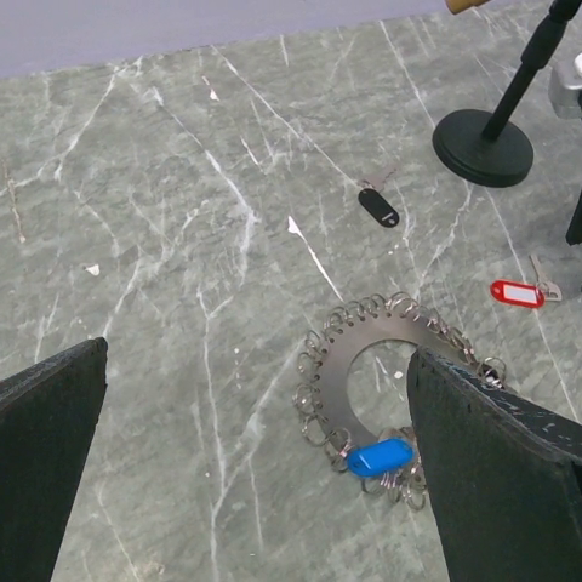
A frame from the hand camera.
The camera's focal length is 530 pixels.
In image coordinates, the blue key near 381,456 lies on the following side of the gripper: right.
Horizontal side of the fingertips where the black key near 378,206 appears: right
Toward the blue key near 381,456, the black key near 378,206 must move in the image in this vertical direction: down.
